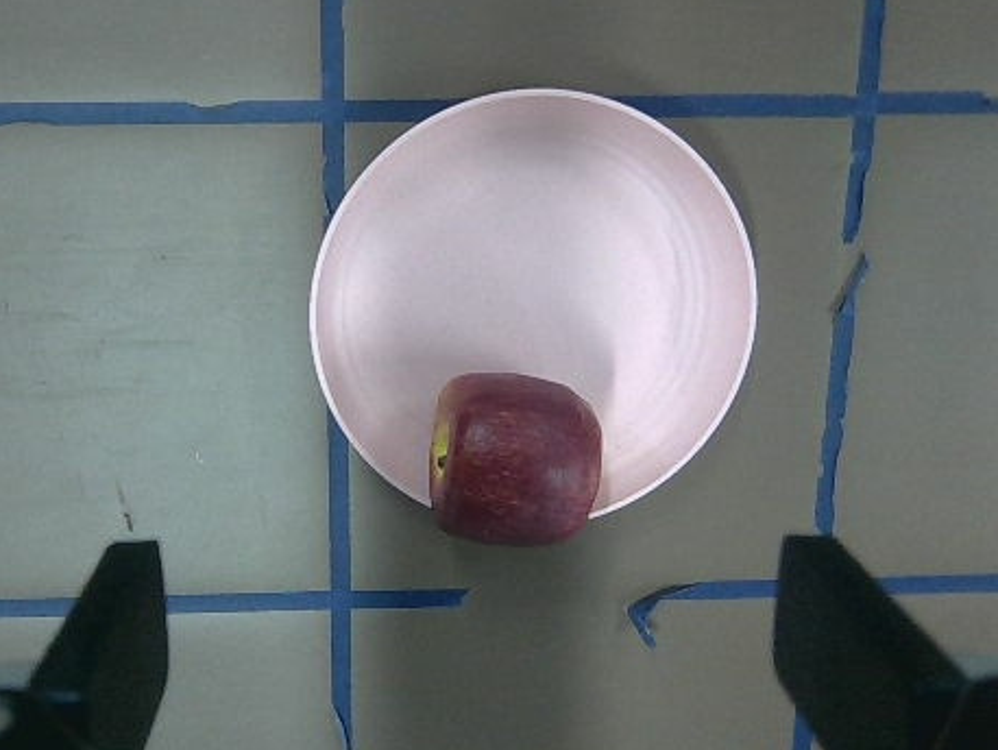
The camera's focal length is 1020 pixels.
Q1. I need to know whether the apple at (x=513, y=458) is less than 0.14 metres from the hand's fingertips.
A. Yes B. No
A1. B. No

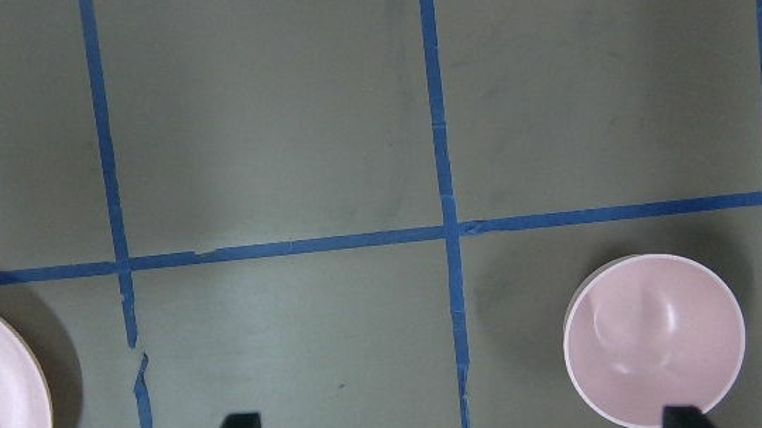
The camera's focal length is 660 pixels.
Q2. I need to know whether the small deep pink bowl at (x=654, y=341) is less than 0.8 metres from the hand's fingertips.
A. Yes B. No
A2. A. Yes

